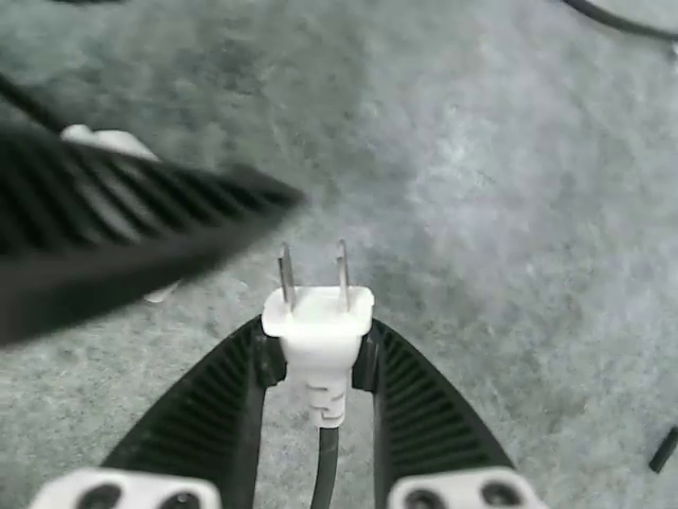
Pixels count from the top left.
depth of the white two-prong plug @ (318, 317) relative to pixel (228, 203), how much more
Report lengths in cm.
About 4.8 centimetres.
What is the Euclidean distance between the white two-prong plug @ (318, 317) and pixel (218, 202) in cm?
About 5.4 centimetres.
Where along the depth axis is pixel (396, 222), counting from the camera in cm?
About 17.4 centimetres.
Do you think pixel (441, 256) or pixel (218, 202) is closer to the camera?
Pixel (218, 202).
